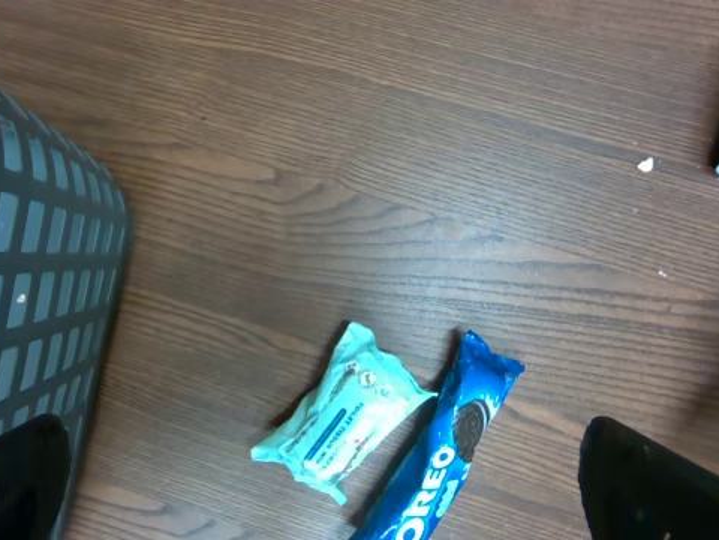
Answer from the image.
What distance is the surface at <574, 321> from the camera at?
Roughly 400 millimeters from the viewpoint.
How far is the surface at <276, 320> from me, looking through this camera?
388 millimeters.
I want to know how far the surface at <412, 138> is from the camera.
Around 393 millimeters.
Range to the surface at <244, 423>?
Its depth is about 388 millimeters.
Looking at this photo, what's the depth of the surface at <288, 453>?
It's 351 millimeters away.
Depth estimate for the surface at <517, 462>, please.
I'd say 399 millimeters.
